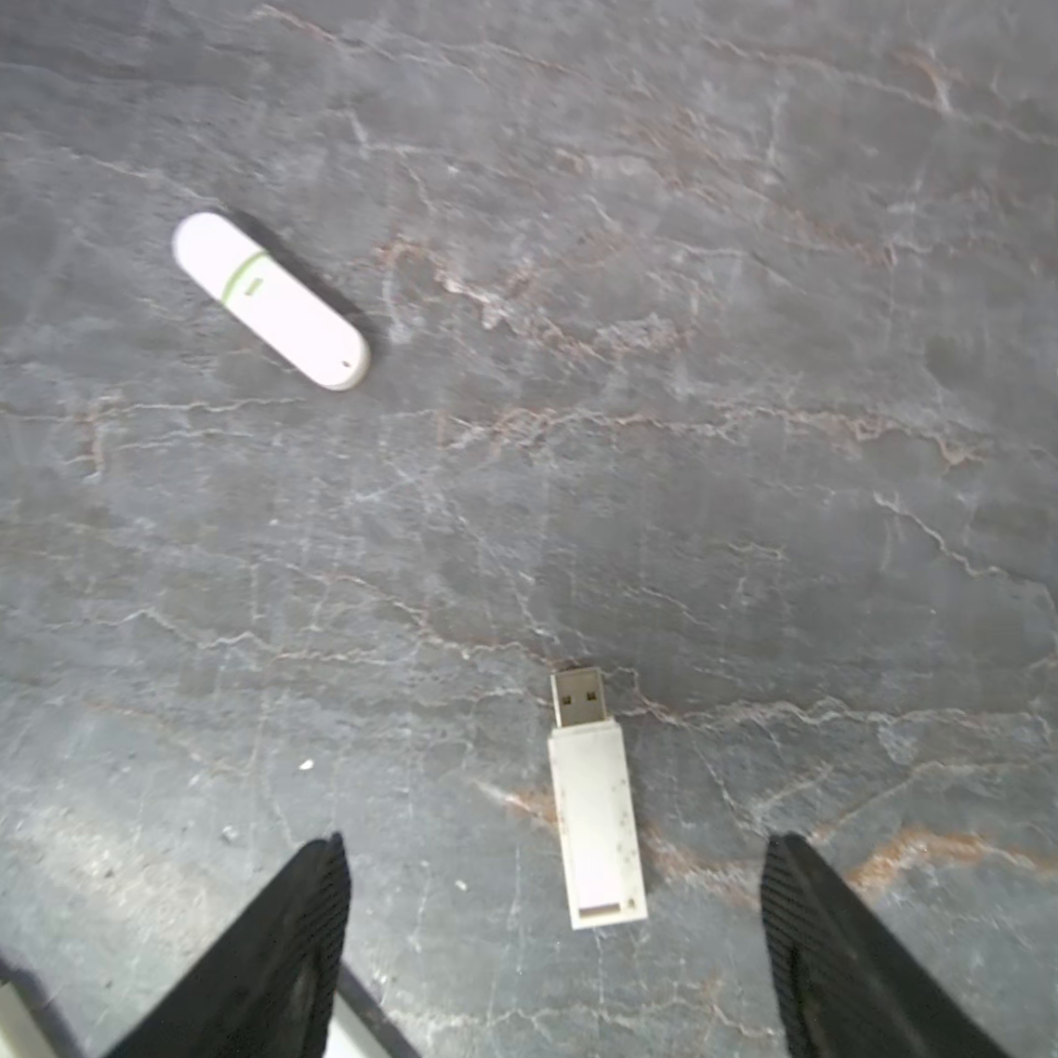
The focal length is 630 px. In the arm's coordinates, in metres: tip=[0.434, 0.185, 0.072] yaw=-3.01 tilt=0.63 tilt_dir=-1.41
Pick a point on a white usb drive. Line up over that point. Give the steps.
White usb drive: at (596, 797)
Going straight down, the gripper lands at: (565, 782)
Error right in the picture ≈ 0.007 m
Error up in the picture ≈ -0.003 m
Picture right, in the arm's axes = (cos(yaw), sin(yaw)) = (cos(-3.01), sin(-3.01)) = (-0.991, -0.131)
Picture up, in the arm's axes = (-sin(yaw), cos(yaw)) = (0.131, -0.991)
Move = error right × picture right + error up × picture up = 0.007 × (-0.991, -0.131) + (-0.003) × (0.131, -0.991) = (-0.007, 0.002) m
New position = tip + move = (0.434, 0.185) + (-0.007, 0.002) = (0.427, 0.187) m
Length of the move = √((-0.007)² + 0.002²) = 0.007 m
Lined up to begin with (within 0.02 m)? 0.007 < 0.02, so yes
